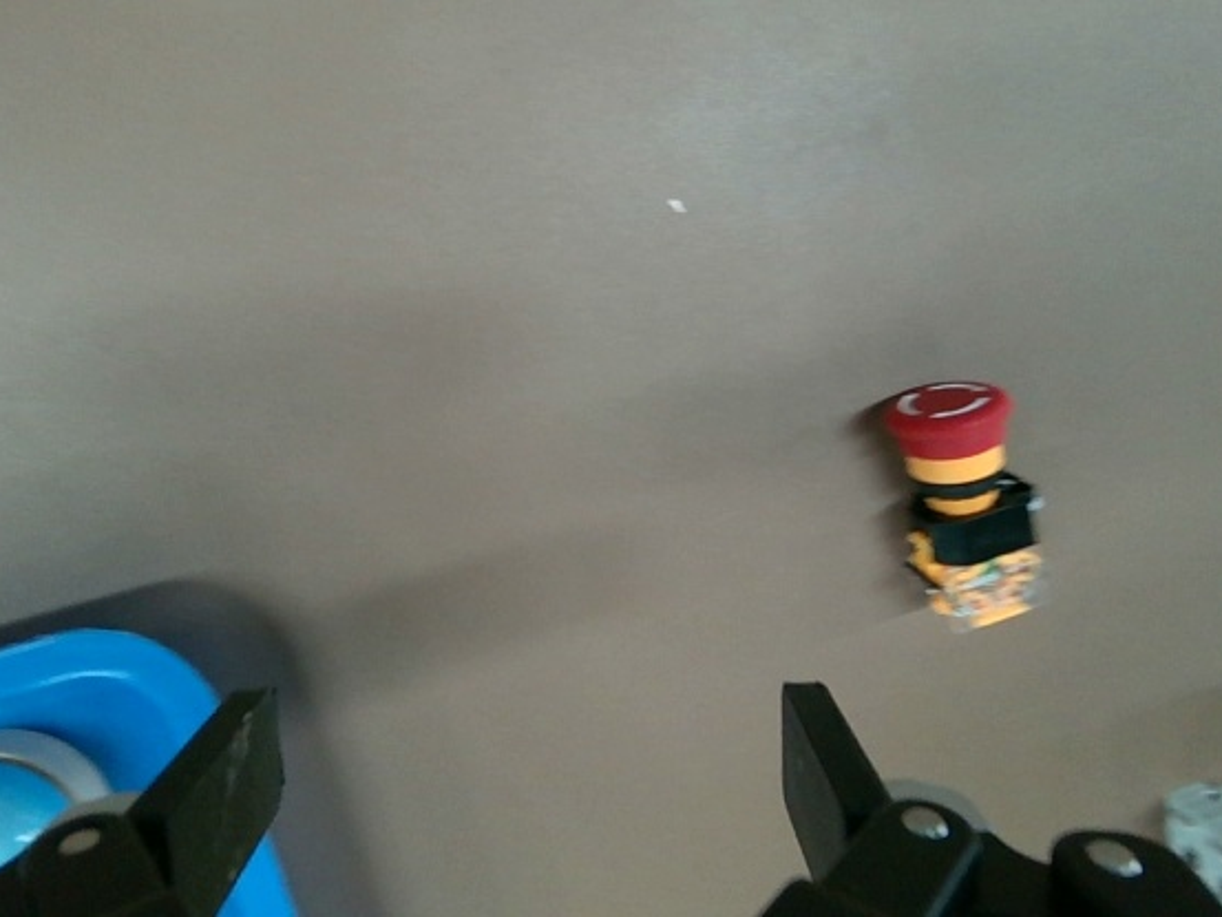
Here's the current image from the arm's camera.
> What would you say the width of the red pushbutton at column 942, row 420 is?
The width of the red pushbutton at column 942, row 420 is 1.4 in.
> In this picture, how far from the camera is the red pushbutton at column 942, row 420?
In camera coordinates, the red pushbutton at column 942, row 420 has a depth of 10.8 in.
